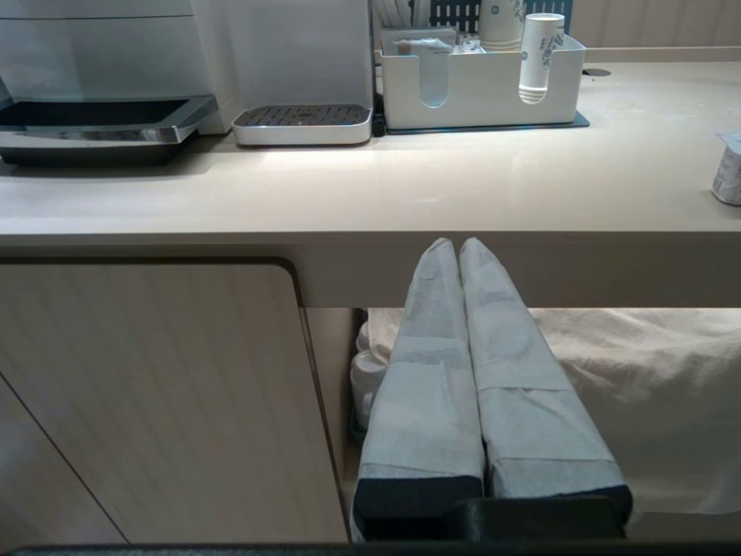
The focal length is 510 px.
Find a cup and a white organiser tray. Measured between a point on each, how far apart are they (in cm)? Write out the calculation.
Cup: pixel (497, 24), depth ≈ 70.5 cm
White organiser tray: pixel (484, 103), depth ≈ 70.5 cm
Difference across the image ≈ 11.3 cm
Depth difference = 70.5 − 70.5 = 0.0 cm
Distance = √(difference across the image² + depth difference²) = √(11.3² + 0.0²) = 11.3 cm
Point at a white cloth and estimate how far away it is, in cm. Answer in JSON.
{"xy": [693, 379], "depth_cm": 77.0}
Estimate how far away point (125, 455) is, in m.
0.74
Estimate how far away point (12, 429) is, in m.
0.72
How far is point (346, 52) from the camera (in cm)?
69.5
